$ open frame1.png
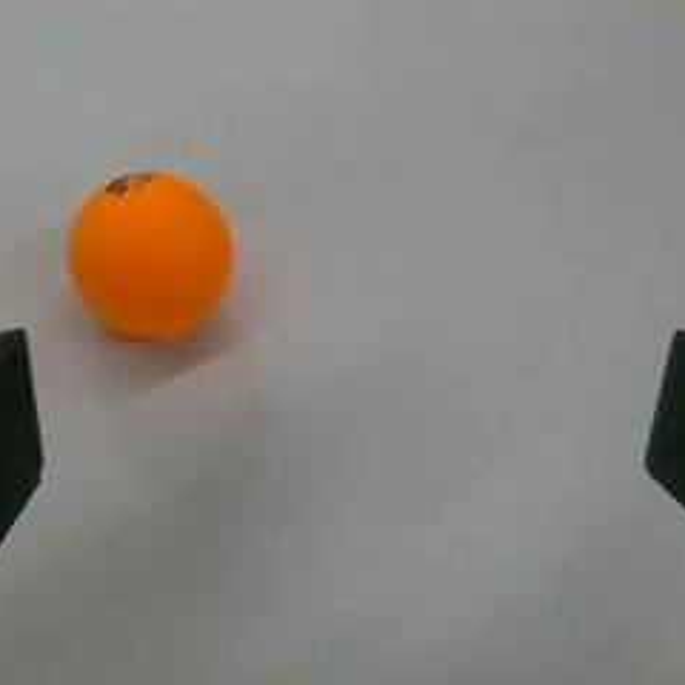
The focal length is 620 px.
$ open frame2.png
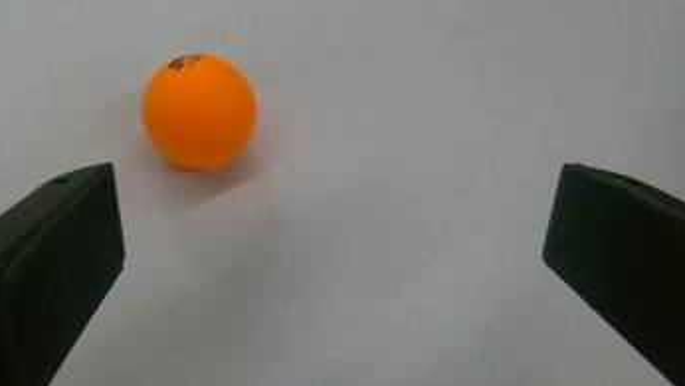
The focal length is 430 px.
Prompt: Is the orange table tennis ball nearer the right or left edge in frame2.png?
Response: left

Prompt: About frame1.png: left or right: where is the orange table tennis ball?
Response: left

